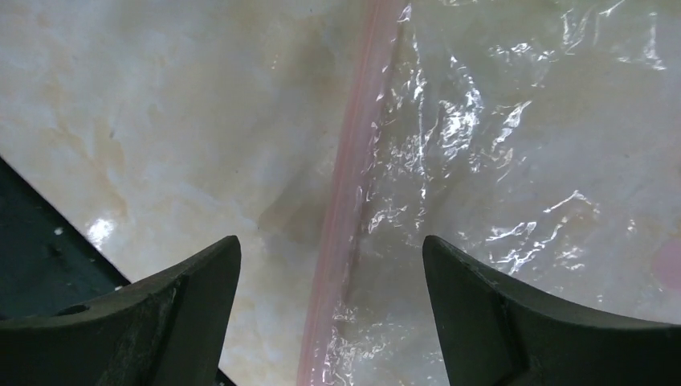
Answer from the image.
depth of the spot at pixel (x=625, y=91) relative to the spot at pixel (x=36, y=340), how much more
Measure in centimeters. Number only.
9.5
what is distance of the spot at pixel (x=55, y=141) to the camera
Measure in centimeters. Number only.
17.4
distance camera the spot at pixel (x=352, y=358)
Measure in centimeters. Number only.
17.3
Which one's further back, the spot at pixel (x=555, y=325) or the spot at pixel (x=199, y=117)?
spot at pixel (x=199, y=117)
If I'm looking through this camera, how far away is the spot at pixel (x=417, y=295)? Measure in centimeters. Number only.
16.5
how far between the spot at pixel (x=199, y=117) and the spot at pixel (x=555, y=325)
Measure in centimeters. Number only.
15.9
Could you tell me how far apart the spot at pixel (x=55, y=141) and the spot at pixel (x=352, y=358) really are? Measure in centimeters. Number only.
18.5
